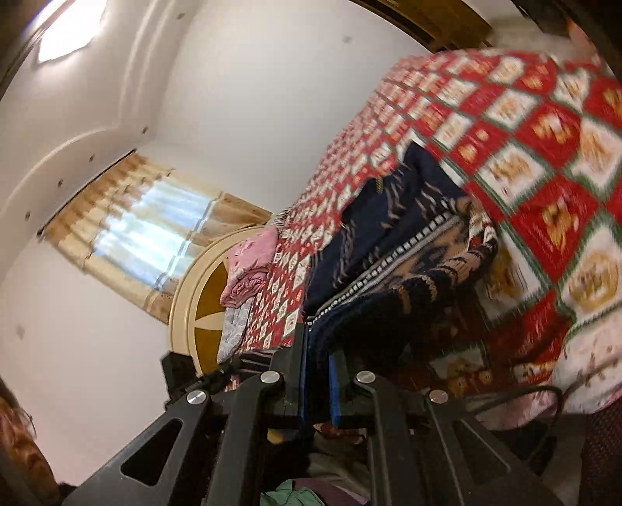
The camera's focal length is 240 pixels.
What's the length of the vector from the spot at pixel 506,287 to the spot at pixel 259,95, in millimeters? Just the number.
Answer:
2627
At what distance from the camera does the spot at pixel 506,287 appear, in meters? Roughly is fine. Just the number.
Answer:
0.18
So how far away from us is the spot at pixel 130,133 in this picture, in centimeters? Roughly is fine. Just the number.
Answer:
184
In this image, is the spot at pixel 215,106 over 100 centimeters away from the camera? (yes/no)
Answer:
Yes.
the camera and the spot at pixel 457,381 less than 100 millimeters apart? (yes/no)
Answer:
No.
